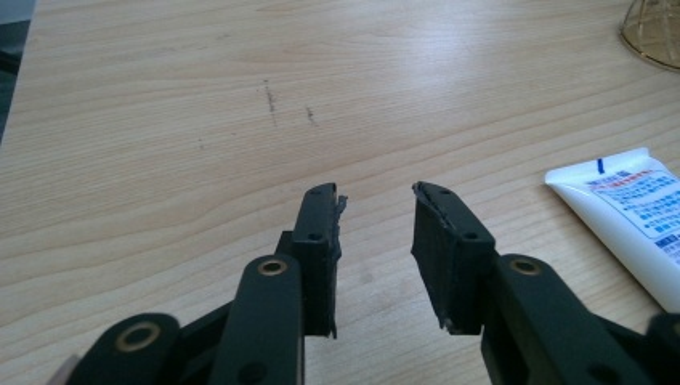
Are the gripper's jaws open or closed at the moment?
open
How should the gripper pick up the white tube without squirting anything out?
Hold it gently by its flat crimped end rather than squeezing the middle.
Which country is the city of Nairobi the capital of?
Nairobi is the capital of Kenya.
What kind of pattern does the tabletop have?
light wood grain
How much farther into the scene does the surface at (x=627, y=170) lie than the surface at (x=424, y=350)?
Close to 39 millimetres.
